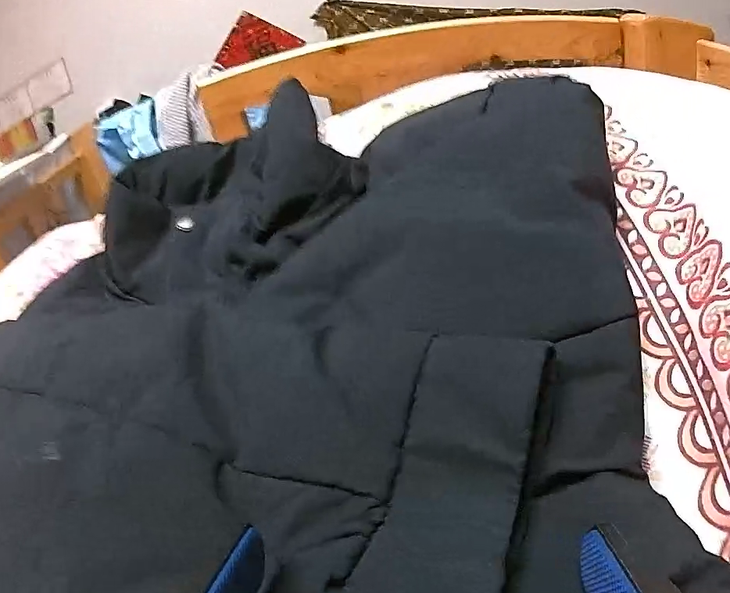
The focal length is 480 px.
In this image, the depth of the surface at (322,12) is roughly 1.805 m.
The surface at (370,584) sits 0.112 m from the camera.
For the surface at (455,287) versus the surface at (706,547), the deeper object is the surface at (455,287).
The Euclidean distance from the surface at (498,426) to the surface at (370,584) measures 0.059 m.
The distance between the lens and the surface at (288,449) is 0.145 m.
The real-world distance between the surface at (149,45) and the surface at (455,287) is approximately 2.372 m.
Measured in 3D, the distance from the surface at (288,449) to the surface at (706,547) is 0.136 m.
